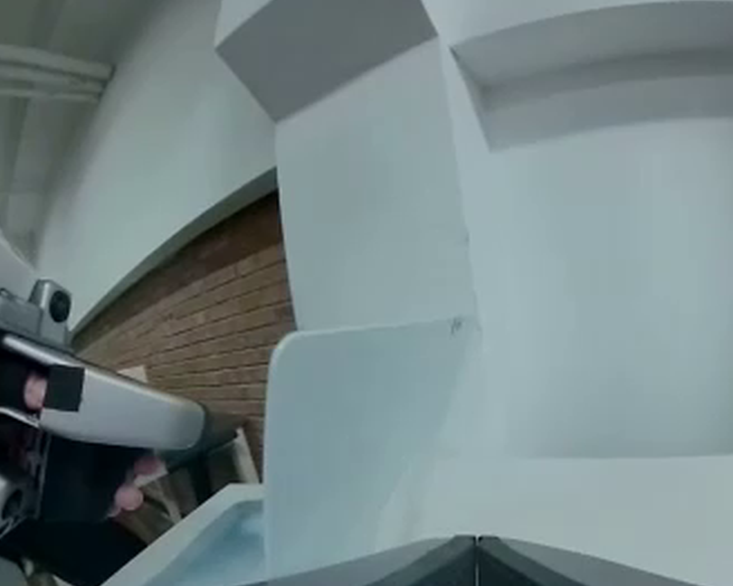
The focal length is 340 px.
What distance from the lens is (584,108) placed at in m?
0.554

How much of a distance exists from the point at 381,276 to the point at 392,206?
0.120 m

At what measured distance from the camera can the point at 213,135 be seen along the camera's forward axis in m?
1.058

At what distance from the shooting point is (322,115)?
0.703 m

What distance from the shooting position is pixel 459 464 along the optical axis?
48.8cm

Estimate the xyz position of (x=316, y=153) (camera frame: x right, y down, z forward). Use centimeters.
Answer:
(-10.8, -27.9, 71.2)

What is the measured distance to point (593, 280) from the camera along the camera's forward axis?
540 mm

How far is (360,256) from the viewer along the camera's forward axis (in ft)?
2.098

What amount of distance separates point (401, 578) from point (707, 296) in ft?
2.237

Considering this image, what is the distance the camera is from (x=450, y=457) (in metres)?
0.522

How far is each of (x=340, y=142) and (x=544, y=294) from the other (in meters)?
0.489

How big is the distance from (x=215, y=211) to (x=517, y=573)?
1192 mm

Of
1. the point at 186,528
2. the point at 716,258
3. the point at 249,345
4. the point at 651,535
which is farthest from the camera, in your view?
the point at 249,345

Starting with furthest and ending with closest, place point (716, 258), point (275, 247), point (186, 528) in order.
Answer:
point (275, 247) > point (716, 258) > point (186, 528)

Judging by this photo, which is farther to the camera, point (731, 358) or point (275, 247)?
point (275, 247)

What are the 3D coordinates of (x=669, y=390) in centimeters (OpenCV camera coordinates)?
(55.1, 16.0, 43.9)

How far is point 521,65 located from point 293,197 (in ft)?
1.716

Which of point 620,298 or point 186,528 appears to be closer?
point 186,528

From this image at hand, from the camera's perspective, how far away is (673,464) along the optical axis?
0.946 ft

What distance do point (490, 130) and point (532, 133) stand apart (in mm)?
90

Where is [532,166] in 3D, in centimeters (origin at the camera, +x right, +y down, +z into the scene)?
(30.8, -26.5, 61.6)

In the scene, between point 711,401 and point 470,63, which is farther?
point 470,63

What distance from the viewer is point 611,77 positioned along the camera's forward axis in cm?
52.0
